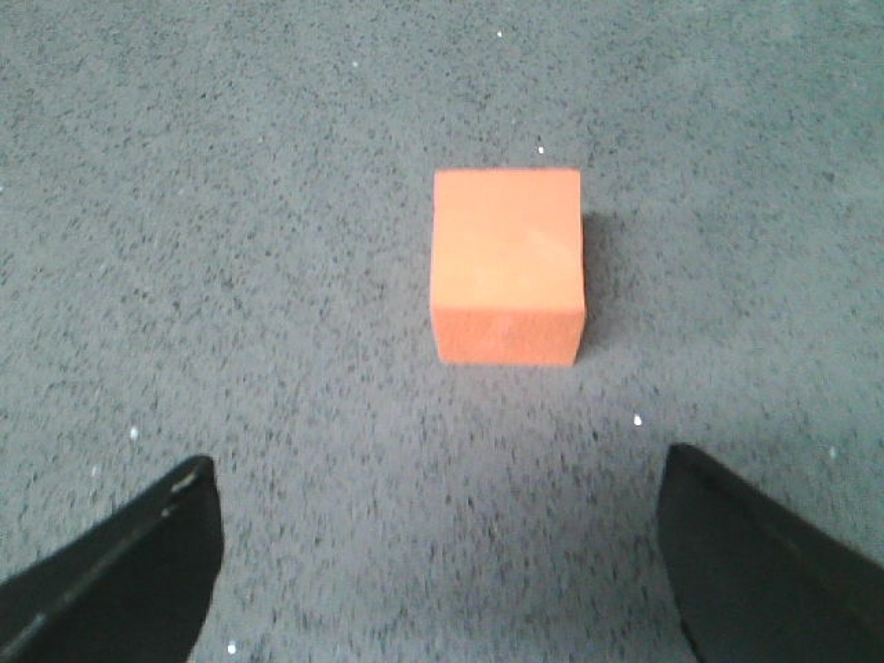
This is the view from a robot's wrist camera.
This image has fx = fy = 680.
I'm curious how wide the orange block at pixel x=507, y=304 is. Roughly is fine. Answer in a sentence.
The real-world width of the orange block at pixel x=507, y=304 is close to 6 cm.
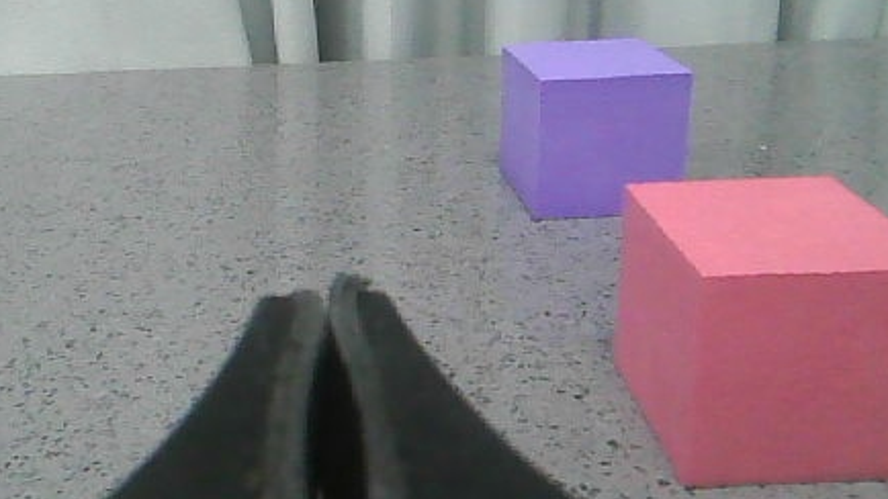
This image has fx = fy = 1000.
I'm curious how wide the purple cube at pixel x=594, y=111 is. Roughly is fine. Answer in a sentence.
The real-world width of the purple cube at pixel x=594, y=111 is close to 8 cm.
